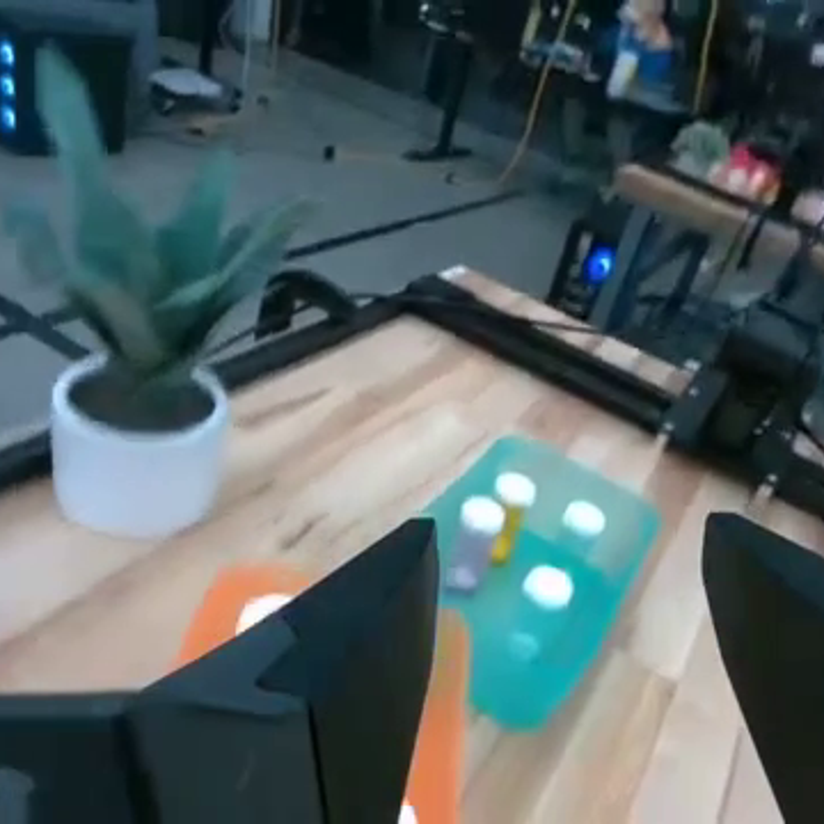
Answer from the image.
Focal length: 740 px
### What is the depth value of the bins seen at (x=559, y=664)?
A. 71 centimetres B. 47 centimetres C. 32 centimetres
B.

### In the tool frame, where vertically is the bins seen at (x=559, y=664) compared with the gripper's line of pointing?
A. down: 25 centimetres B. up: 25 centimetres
A.

